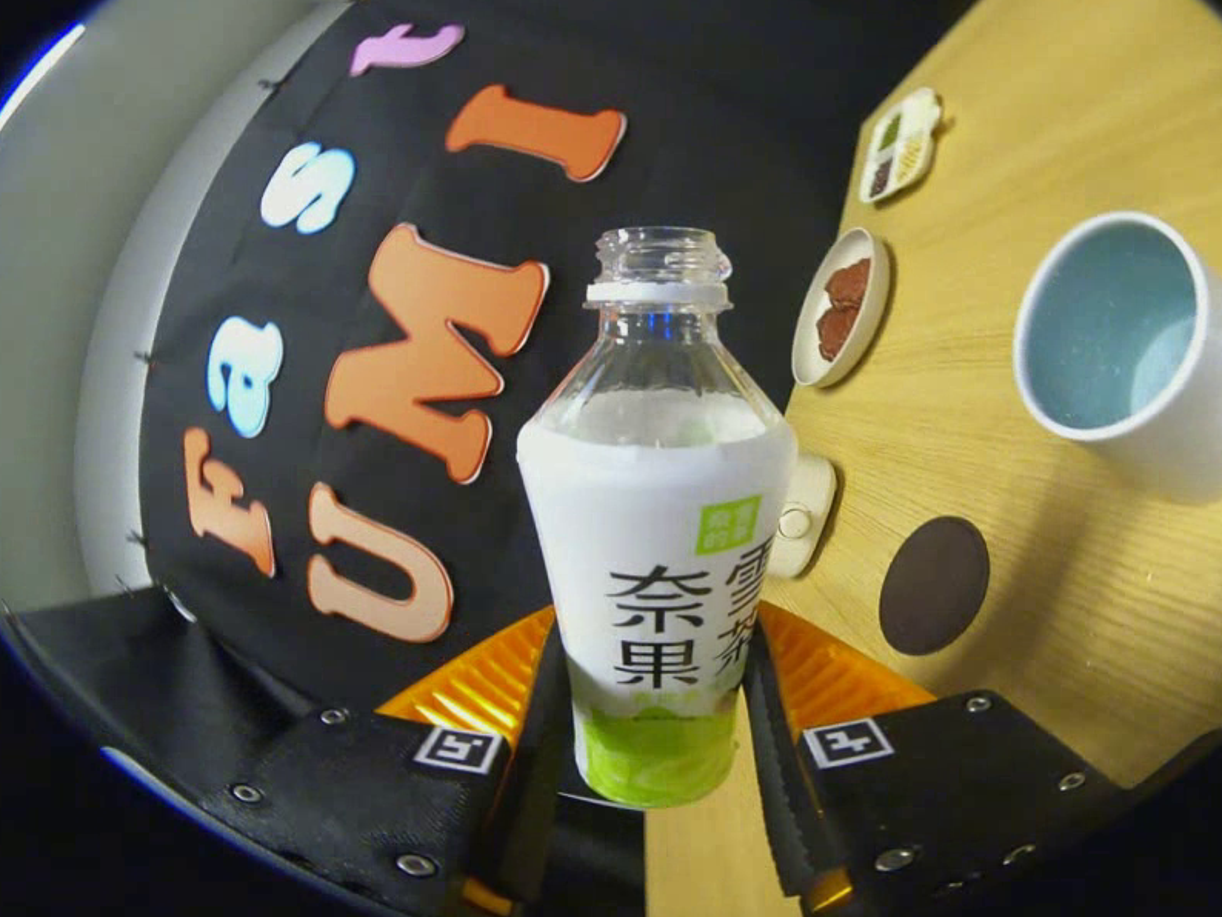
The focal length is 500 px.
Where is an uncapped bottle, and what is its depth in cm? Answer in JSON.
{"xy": [657, 546], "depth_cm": 8.5}
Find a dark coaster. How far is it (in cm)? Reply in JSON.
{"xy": [934, 585], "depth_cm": 22.1}
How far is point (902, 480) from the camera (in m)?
0.31
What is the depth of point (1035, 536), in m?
0.17
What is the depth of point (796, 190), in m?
0.69
